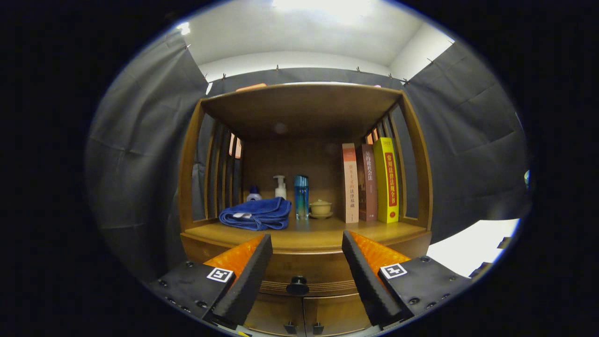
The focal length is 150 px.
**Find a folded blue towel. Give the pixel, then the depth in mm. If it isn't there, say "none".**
<257, 214>, 396 millimetres

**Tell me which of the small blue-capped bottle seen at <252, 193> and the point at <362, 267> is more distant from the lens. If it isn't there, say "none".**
The small blue-capped bottle seen at <252, 193>.

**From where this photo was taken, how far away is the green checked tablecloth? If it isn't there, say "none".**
none

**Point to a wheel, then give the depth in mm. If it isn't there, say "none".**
none

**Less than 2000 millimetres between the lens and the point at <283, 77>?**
Yep.

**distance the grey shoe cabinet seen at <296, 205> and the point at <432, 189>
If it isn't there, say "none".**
none

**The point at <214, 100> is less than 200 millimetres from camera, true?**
Nope.

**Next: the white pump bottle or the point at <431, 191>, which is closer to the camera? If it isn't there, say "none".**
The point at <431, 191>.

